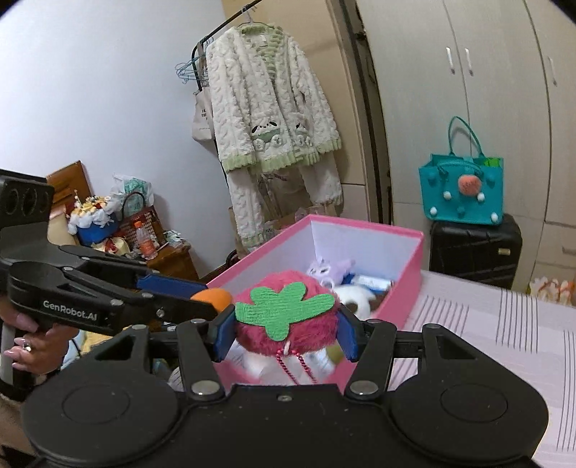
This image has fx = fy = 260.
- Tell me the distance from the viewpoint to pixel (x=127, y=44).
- 0.931 meters
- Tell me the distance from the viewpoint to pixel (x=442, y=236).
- 0.800 meters
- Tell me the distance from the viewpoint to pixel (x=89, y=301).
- 0.111 meters
